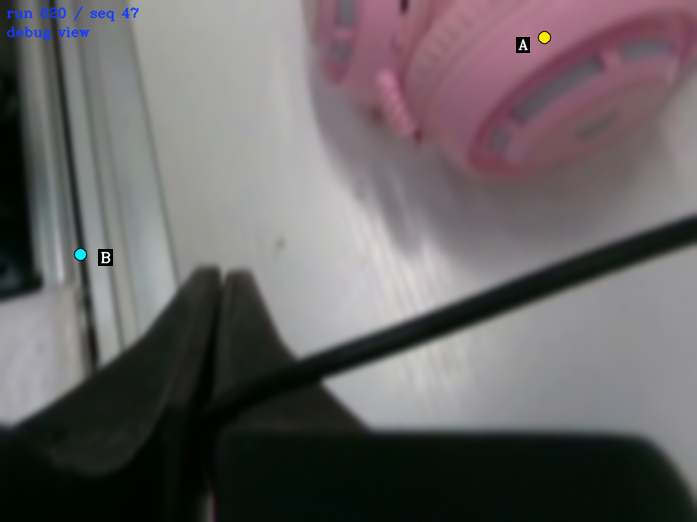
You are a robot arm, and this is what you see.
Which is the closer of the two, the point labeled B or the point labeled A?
The point labeled A is closest.
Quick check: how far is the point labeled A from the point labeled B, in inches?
The distance is about 8.4in.
